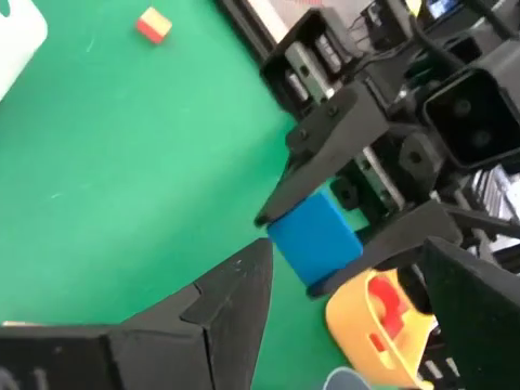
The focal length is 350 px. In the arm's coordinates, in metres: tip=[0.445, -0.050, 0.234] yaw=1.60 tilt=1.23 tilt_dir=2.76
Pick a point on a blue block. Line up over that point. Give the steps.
Blue block: pixel (313, 238)
Going straight down, the gripper lands at: (74, 378)
Offset right in the picture ~ 0.014 m
Offset up in the picture ~ 0.027 m
Picture right, in the arm's axes = (cos(yaw), sin(yaw)) = (cos(1.60), sin(1.60)) = (-0.029, 1.000)
Picture up, in the arm's axes = (-sin(yaw), cos(yaw)) = (-1.000, -0.029)
Move = offset right * picture right + offset up * picture up = 0.014 * (-0.029, 1.000) + 0.027 * (-1.000, -0.029) = (-0.027, 0.013) m
Goal = tip + move = (0.445, -0.050) + (-0.027, 0.013) = (0.418, -0.037) m
Length of the move = sqrt((-0.027)**2 + 0.013**2) = 0.030 m
Already lined up (within 0.02 m)? 0.030 >= 0.02, so no
